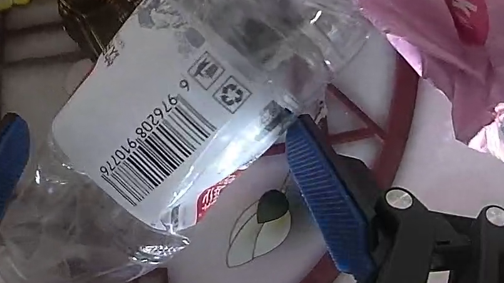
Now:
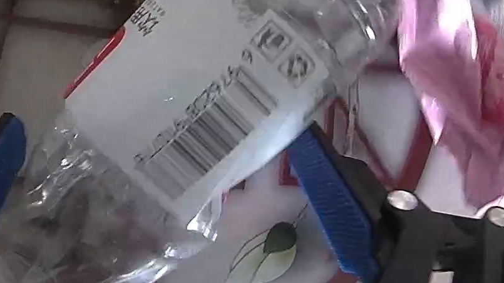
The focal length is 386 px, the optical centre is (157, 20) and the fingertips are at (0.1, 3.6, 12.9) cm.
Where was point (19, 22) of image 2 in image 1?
[9, 67]
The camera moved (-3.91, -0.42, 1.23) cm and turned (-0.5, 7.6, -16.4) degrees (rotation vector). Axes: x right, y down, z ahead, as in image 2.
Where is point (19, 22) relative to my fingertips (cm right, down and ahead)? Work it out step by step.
In image 1: (9, 67)
Lens distortion: small
With the camera's turn undone = (9, 67) rotated by (0.5, -7.6, 16.4) degrees = (-60, 12)
Disparity in x = -60 - 19 = -79 px
Pixels from centre = -60 - 157 = -217 px
Depth = (focal length · move right - pixels from centre · move ahead) / disparity = (386 · (-3.91) - (-217) · 1.23) / (-79) = (-1509.26 - (-266.91)) / (-79) = -1242.35 / (-79) = 15.7 cm
Right of the camera ≈ -5.9 cm
Down from the camera ≈ 0.1 cm
Offset = (right, down, depth) - fingertips = (-5.9, 0.1, 15.7) - (0.1, 3.6, 12.9) = (-6.0, -3.5, 2.8) cm
Between the fingers? no
